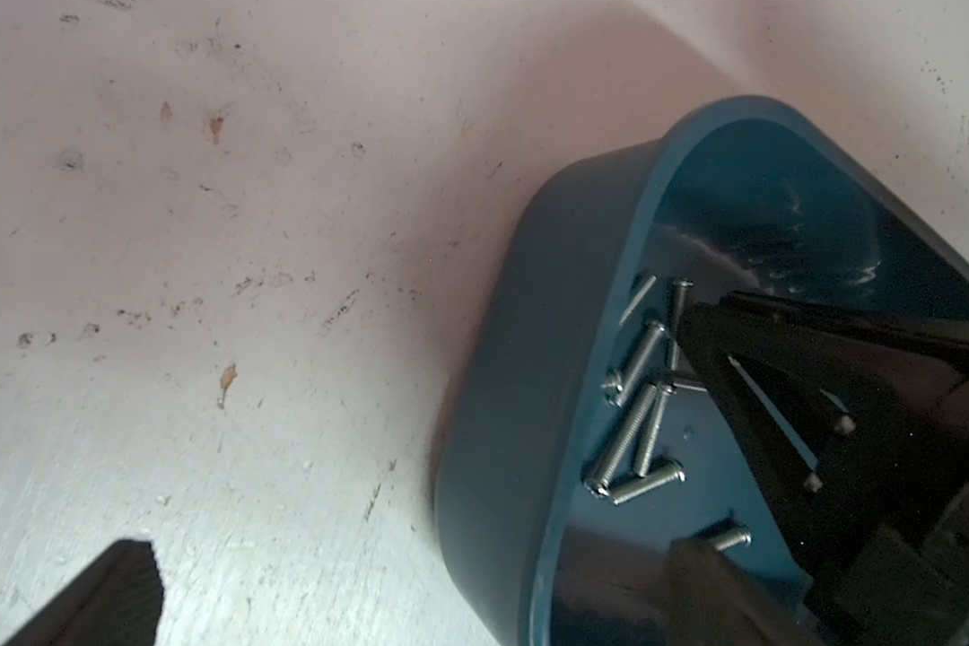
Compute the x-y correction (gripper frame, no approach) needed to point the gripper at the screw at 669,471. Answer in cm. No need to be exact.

right: 10 cm, then down: 9 cm

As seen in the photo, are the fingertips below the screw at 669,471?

yes

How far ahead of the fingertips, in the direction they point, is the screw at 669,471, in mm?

104 mm

